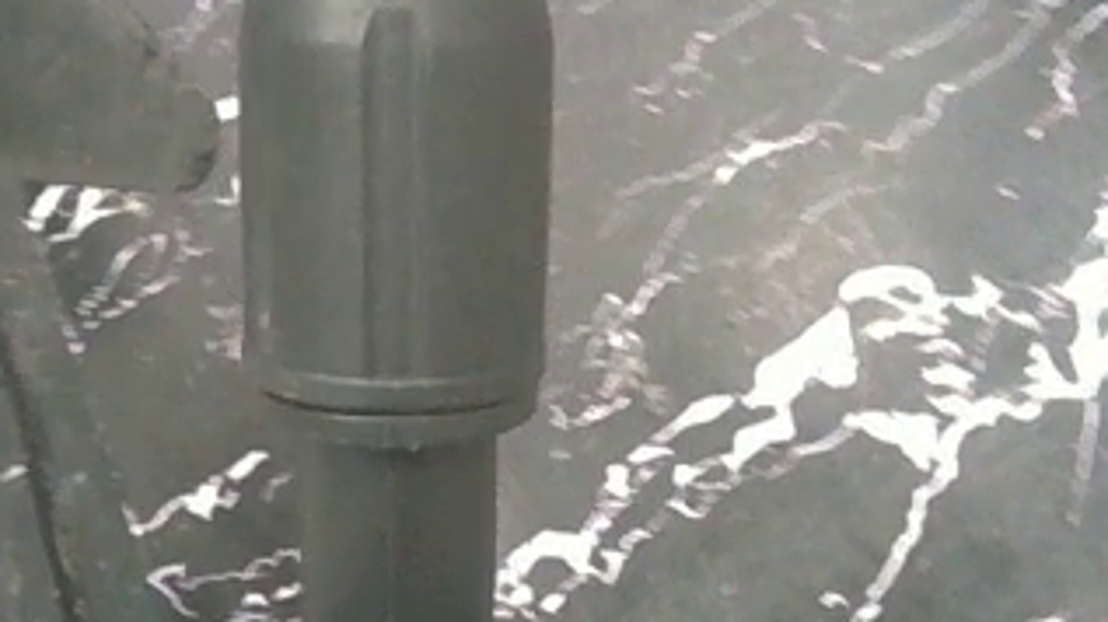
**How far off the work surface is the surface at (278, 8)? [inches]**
roughly 10.2 in

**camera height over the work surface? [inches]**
roughly 13.0 in

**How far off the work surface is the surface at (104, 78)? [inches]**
roughly 7.8 in

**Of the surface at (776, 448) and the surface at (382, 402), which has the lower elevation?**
the surface at (776, 448)

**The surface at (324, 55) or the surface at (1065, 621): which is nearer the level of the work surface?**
the surface at (1065, 621)

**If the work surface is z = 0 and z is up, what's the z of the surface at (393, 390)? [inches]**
roughly 9.5 in

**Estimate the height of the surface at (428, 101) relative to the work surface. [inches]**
roughly 9.9 in

